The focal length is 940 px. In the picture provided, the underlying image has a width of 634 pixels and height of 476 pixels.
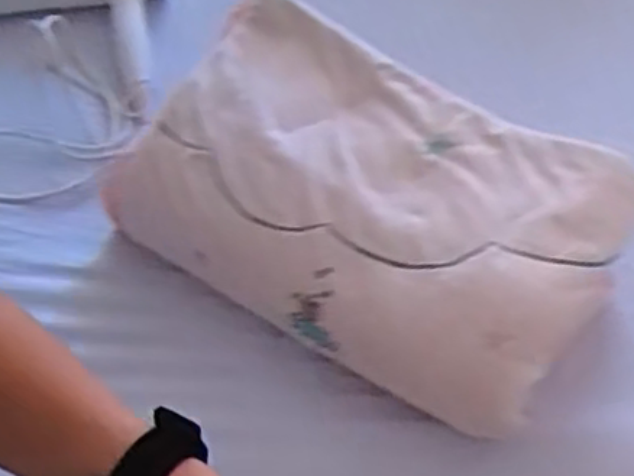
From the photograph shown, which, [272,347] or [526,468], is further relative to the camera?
[272,347]

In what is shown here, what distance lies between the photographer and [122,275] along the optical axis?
38.63 inches

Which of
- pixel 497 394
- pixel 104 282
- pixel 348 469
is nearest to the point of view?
pixel 497 394

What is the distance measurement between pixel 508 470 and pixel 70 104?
0.668 metres

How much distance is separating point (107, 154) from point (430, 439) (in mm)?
483

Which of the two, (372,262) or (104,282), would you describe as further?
(104,282)

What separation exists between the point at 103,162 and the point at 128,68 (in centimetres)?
14.7

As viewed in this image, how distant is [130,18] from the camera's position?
1.181 m

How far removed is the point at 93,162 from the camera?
107.6cm

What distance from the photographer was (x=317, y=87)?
0.951 meters

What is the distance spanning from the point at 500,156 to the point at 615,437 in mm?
278

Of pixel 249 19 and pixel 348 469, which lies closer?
pixel 348 469

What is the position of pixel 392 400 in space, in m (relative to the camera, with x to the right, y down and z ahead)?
(0.072, 0.153, 0.896)

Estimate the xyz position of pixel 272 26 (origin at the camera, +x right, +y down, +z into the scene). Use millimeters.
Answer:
(-46, -220, 980)

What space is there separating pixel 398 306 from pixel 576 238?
0.166 meters

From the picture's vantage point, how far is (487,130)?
2.919 ft

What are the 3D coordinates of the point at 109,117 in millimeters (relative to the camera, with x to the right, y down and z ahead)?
(-245, -142, 1124)

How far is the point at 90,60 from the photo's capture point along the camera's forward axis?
3.812 ft

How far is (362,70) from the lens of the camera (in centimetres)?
93.2

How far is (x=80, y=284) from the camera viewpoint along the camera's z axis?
98.1cm

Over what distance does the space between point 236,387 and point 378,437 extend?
0.149m

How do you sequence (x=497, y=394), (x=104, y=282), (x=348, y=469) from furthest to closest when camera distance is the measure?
(x=104, y=282) → (x=348, y=469) → (x=497, y=394)

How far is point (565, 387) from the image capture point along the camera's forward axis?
0.872 meters
